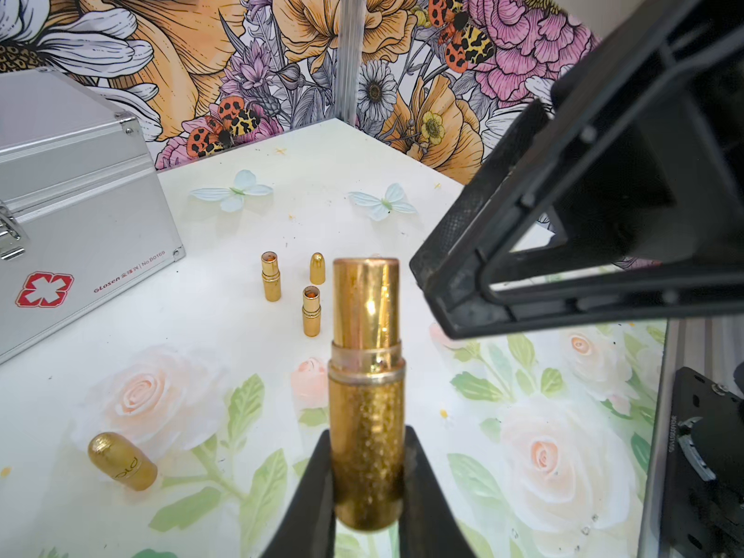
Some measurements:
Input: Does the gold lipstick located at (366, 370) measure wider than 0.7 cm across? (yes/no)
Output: Yes.
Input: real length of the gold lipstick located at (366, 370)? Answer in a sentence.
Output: I'd guess 6.2 cm.
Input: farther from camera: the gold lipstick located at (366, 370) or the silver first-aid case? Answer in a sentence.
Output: The silver first-aid case is the farther one.
